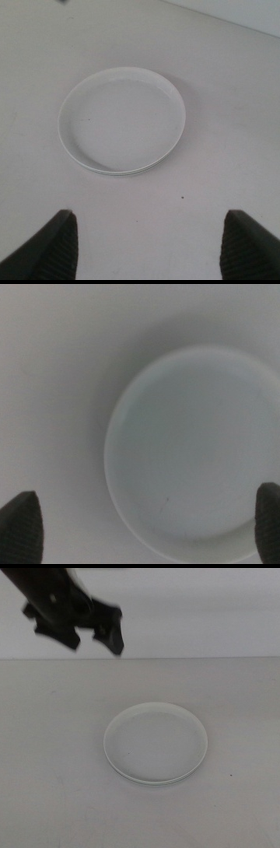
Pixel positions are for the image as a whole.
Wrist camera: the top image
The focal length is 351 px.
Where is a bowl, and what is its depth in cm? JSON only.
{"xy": [121, 119], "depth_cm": 53.3}
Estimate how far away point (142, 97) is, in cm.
54.9
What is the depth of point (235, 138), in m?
0.51
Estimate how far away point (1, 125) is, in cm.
55.2
